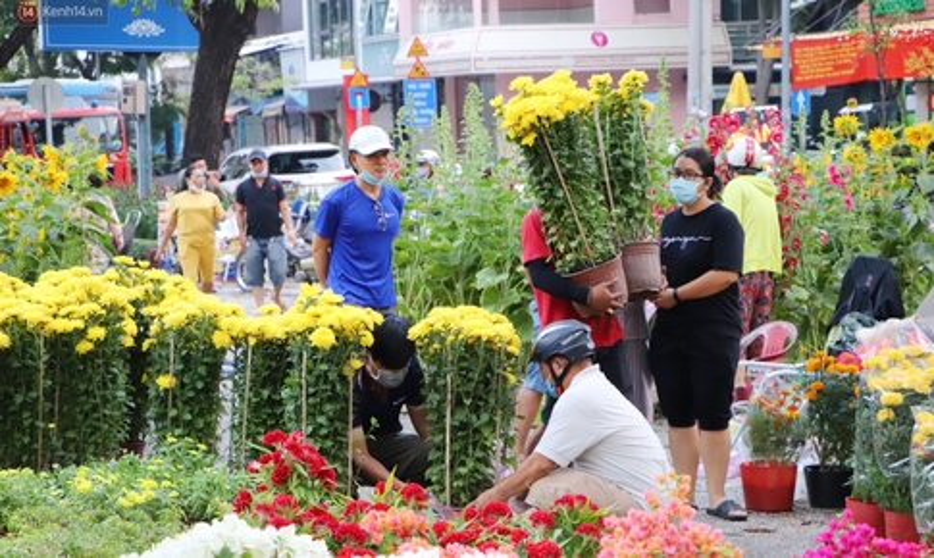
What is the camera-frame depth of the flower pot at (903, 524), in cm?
1216.2
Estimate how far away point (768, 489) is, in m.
15.03
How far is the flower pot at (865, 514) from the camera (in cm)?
1263.0
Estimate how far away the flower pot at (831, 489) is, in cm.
1496.0
